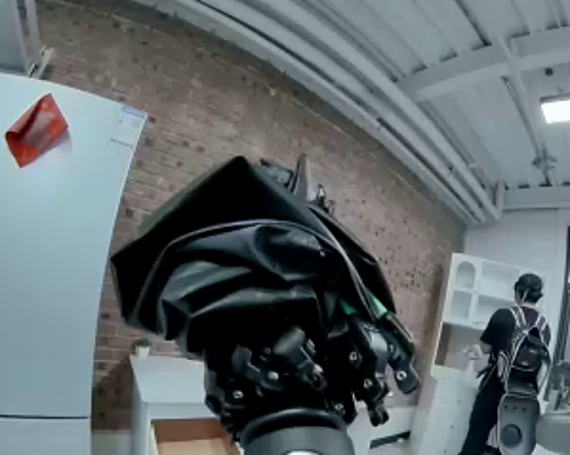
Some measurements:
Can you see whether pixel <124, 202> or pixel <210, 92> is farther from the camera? Pixel <210, 92>.
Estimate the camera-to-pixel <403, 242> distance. 2.42 m.
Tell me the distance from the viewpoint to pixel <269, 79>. 1.83 m.
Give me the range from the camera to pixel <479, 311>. 2.26 m.
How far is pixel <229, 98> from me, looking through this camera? 1.67 m.
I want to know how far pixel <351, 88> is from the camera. 1.87 m.
